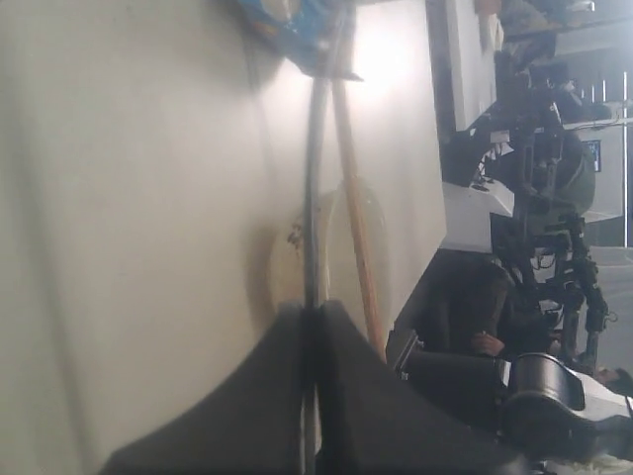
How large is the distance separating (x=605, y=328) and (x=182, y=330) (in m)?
2.07

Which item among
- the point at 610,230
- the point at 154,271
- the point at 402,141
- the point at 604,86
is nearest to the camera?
the point at 154,271

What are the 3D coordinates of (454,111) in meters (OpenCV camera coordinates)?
(0.383, -0.288, 1.342)

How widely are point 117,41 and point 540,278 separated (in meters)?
2.10

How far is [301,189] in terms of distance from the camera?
1.191ft

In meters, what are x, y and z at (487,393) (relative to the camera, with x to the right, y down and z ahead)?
(0.165, 0.169, 0.469)

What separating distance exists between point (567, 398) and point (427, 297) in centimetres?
210.0

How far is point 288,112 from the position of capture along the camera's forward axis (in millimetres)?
354

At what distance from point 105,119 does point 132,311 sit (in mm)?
80

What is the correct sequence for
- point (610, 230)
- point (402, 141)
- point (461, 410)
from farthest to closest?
point (610, 230) > point (402, 141) > point (461, 410)

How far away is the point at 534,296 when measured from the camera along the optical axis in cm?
193.8

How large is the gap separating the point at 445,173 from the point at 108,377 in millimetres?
1911

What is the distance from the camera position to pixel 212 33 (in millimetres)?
272

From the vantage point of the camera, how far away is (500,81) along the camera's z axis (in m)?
2.43

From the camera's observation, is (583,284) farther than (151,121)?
Yes

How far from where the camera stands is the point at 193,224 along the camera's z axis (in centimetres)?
24.6

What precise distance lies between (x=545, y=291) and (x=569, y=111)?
0.69 m

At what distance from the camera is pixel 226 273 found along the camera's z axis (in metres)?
0.27

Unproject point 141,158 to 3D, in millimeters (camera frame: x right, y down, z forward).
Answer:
(-77, -26, 218)

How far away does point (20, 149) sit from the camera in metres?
0.17

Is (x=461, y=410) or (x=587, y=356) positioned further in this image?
(x=587, y=356)

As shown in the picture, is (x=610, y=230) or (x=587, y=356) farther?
(x=610, y=230)

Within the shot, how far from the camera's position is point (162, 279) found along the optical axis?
0.734 ft
